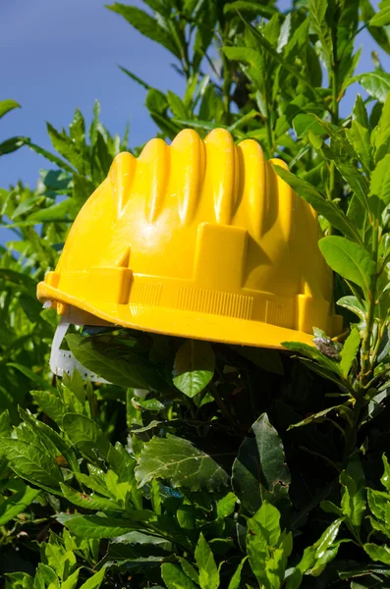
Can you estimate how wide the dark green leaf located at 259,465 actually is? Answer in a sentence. The estimated width of the dark green leaf located at 259,465 is 47 millimeters.
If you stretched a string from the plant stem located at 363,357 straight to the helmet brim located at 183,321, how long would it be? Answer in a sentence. Between the plant stem located at 363,357 and the helmet brim located at 183,321, the distance is 162 millimeters.
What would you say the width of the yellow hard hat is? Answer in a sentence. To fit around the yellow hard hat, the fingers should spread 237 millimeters.
